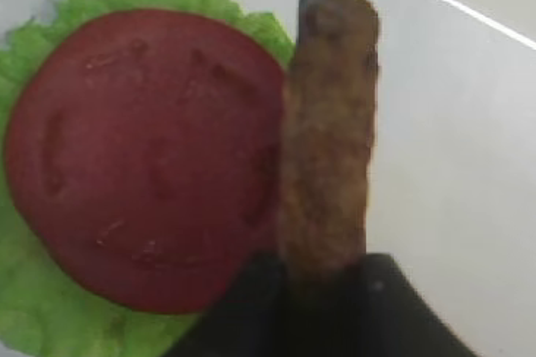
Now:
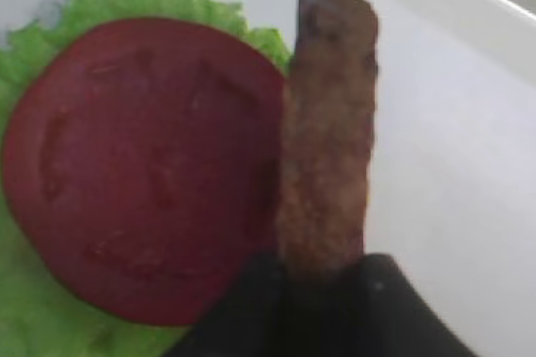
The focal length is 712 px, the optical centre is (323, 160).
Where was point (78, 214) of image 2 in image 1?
[81, 207]
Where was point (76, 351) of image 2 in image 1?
[91, 338]
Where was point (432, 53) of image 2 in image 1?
[441, 27]
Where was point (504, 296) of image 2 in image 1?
[526, 276]
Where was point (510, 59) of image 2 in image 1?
[526, 28]
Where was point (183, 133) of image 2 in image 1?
[180, 124]
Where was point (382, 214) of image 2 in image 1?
[394, 195]
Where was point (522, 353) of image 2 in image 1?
out of view
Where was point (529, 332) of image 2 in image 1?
out of view
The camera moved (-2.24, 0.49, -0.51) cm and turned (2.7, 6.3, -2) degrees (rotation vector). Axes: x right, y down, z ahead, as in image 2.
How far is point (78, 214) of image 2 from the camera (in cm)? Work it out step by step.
Same point in image 1: (81, 207)
Lens distortion: small
With the camera's turn undone = (81, 207) rotated by (-2.7, -6.3, 2) degrees = (-14, 233)
Shift in x = -14 - 78 = -92 px
Pixels from centre = -14 - 323 = -337 px
Depth = (focal length * move right - pixels from centre * move ahead) / shift = (712 * (-2.24) - (-337) * (-0.51)) / (-92) = (-1594.88 - 171.87) / (-92) = -1766.75 / (-92) = 19.2 cm
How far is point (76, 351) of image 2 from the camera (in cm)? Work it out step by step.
Same point in image 1: (91, 338)
Lens distortion: small
With the camera's turn undone = (91, 338) rotated by (-2.7, -6.3, 2) degrees = (-10, 373)
Shift in x = -10 - 76 = -86 px
Pixels from centre = -10 - 323 = -333 px
Depth = (focal length * move right - pixels from centre * move ahead) / shift = (712 * (-2.24) - (-333) * (-0.51)) / (-86) = (-1594.88 - 169.83) / (-86) = -1764.71 / (-86) = 20.5 cm
